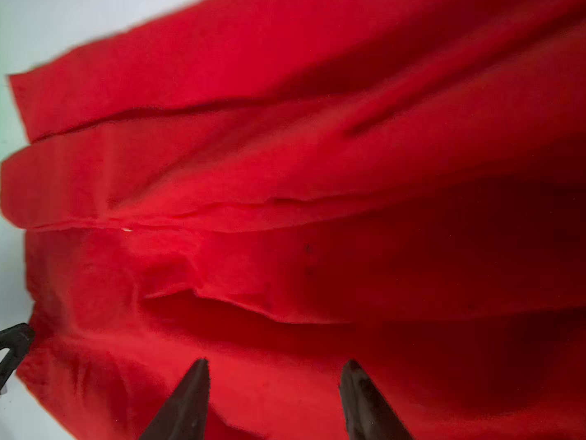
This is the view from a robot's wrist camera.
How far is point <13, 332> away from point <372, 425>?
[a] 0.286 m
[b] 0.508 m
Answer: a
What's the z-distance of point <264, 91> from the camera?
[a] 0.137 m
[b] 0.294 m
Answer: a
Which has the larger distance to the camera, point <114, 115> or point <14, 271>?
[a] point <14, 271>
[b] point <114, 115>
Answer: a
